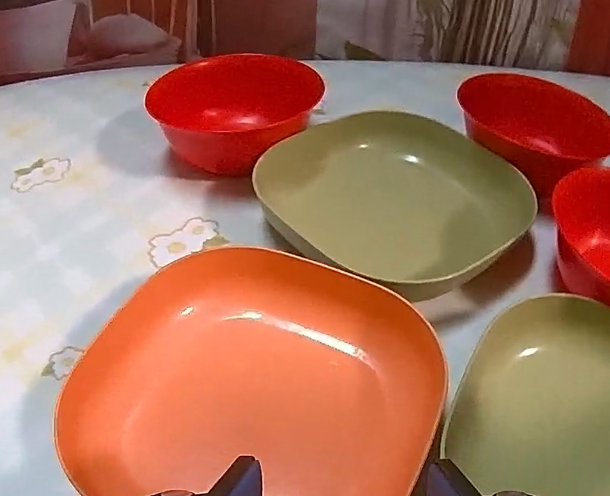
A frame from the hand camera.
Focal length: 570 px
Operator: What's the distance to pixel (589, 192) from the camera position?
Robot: approximately 30.5 centimetres
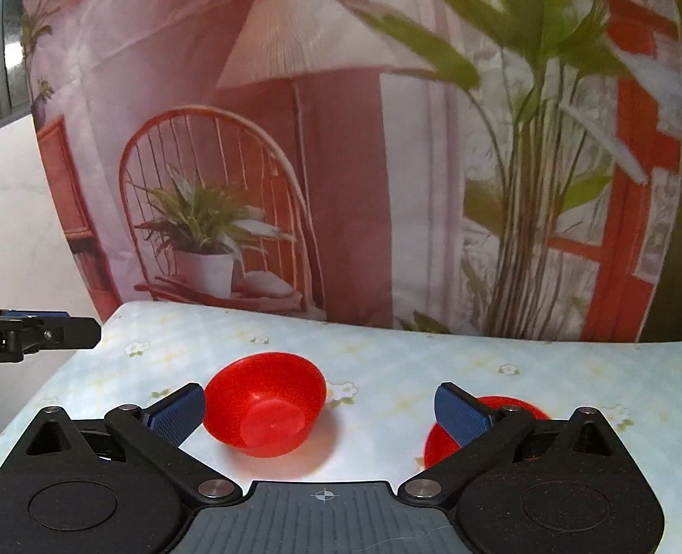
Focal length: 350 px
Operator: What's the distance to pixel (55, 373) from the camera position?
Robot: approximately 40.1 centimetres
